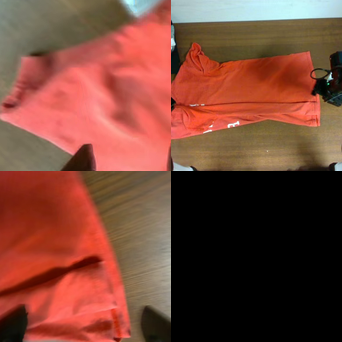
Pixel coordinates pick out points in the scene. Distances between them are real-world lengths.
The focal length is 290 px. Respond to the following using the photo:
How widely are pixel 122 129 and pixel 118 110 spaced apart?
0.013 meters

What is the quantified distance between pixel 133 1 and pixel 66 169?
3.81 inches

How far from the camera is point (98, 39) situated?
16.0 centimetres

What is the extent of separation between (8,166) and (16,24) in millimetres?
115

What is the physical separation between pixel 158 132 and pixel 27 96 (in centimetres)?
8.4

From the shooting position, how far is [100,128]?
0.590 ft

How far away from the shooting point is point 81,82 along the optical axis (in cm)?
16.5

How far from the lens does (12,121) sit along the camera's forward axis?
198 mm

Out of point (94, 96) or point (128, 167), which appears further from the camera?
point (128, 167)

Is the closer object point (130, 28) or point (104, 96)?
point (130, 28)

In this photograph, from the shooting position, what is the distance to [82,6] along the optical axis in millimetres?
154

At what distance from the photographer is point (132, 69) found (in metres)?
0.153

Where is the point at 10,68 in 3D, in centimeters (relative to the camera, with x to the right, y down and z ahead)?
(-4.6, -1.1, 18.9)

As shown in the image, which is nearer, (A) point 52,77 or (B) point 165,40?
(B) point 165,40

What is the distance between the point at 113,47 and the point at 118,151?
0.073 meters

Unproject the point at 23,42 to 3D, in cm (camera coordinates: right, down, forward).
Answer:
(-3.6, -2.6, 17.7)

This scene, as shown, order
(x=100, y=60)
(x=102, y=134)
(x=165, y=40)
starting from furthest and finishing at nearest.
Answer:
(x=102, y=134), (x=100, y=60), (x=165, y=40)

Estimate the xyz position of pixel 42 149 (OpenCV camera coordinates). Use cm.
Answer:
(-2.9, 4.5, 21.5)

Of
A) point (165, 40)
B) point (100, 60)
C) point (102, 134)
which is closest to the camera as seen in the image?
point (165, 40)

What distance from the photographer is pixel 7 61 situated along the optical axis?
0.187m

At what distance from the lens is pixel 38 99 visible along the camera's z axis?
0.599 feet

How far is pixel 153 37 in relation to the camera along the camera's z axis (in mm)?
136

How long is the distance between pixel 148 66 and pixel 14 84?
91 millimetres
